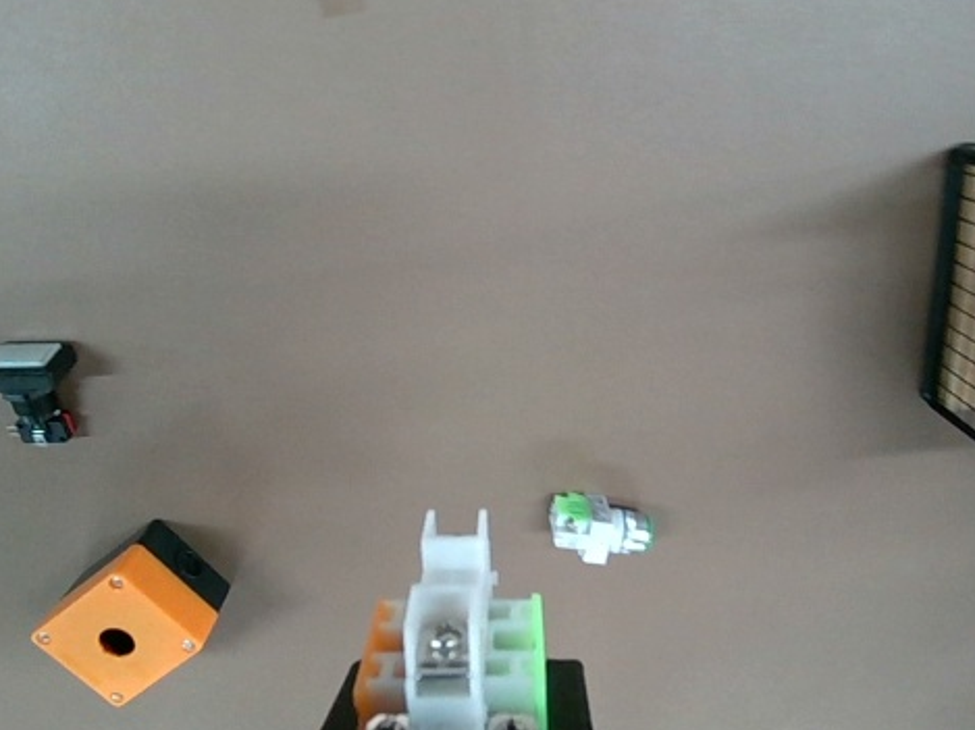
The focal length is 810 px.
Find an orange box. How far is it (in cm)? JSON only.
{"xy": [125, 612], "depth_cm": 47.9}
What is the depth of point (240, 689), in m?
0.586
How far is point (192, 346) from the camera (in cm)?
48.3
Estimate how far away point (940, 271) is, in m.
0.479
